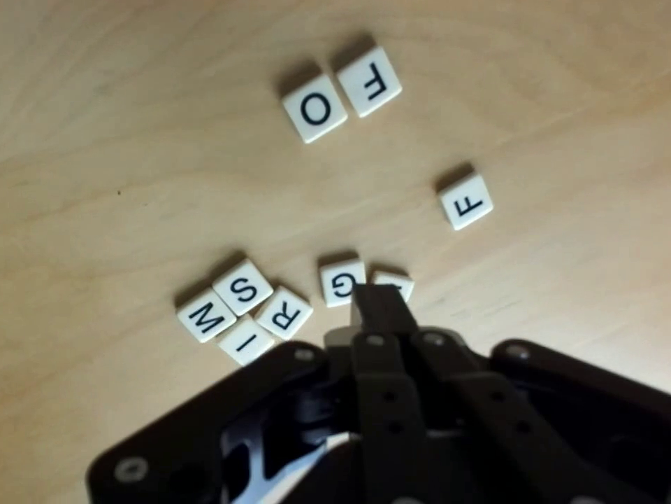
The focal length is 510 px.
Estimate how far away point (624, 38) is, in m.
0.200
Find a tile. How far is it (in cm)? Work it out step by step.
Pixel: (312, 103)
Edges: (302, 85), (329, 131)
Apparent size = sqrt((329 - 302)^2 + (131 - 85)^2) = 53 px
Physical size: about 1.9 cm
Depth = focal length * physical size / apparent size = 510 * 1.9 / 53 = 18.3 cm
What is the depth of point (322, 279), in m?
0.217
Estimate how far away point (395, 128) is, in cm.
19.7
